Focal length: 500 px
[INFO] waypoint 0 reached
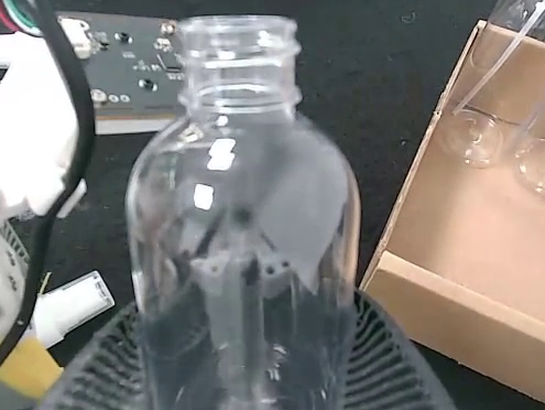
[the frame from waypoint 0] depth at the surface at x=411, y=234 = 24 cm.
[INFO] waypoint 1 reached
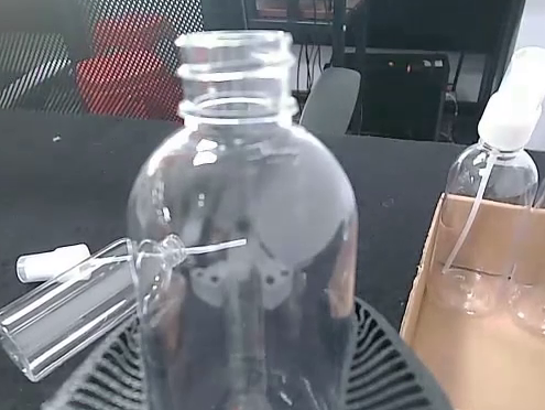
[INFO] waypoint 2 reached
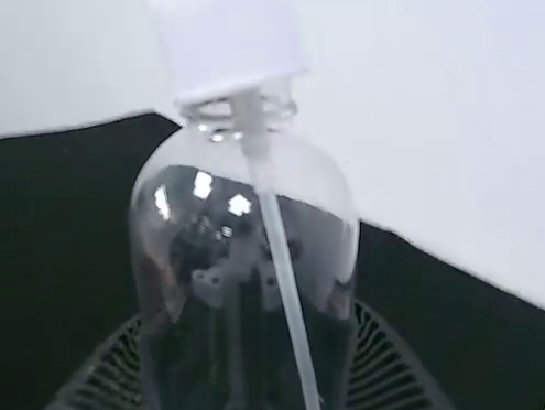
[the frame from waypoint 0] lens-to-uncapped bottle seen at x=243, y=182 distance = 12 cm.
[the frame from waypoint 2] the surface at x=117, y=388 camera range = 9 cm.
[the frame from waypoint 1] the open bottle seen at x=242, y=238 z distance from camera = 12 cm.
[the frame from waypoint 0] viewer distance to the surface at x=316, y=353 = 13 cm.
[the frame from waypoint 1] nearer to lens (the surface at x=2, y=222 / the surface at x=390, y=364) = The surface at x=390, y=364.
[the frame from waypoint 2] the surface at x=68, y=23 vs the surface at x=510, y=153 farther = The surface at x=68, y=23.
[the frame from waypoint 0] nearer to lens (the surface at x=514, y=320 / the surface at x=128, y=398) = The surface at x=128, y=398.
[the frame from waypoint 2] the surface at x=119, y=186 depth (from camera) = 35 cm.
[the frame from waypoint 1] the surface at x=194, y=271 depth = 12 cm.
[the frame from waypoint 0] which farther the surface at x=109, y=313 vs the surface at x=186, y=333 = The surface at x=109, y=313.
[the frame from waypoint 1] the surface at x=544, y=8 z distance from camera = 162 cm.
